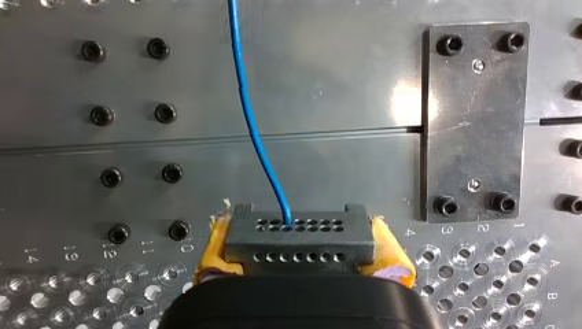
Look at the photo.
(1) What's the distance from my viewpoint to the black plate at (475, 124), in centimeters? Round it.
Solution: 21 cm
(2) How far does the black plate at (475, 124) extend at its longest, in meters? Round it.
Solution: 0.10 m
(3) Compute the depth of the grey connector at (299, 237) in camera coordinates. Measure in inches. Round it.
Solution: 4 in
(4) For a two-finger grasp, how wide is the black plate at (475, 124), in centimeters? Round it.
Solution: 5 cm
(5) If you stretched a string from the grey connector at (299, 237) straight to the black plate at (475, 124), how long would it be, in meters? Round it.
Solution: 0.14 m
